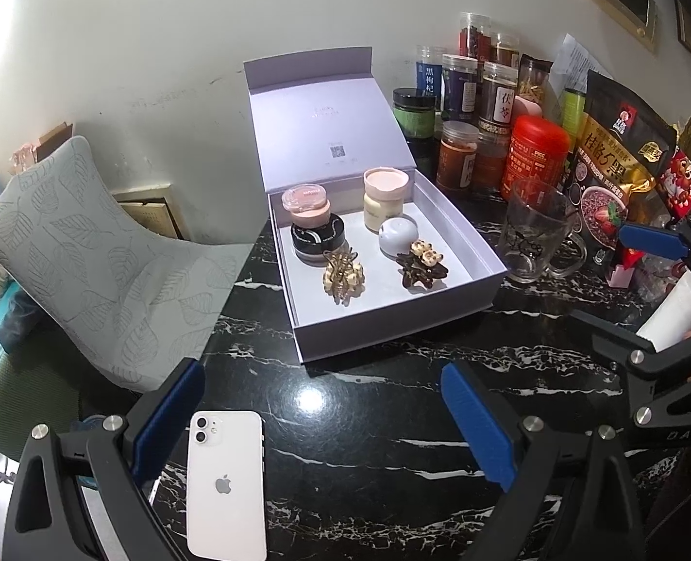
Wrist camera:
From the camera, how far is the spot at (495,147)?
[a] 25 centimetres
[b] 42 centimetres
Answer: b
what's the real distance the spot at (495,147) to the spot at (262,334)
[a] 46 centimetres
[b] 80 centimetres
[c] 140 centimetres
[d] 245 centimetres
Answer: a
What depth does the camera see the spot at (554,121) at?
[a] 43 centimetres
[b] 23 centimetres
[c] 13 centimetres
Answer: a
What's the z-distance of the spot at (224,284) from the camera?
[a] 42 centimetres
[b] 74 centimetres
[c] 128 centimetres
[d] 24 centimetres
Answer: b
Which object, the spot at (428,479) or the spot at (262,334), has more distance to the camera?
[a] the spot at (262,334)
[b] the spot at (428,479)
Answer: a
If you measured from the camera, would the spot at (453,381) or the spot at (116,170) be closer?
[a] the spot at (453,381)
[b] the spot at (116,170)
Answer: a
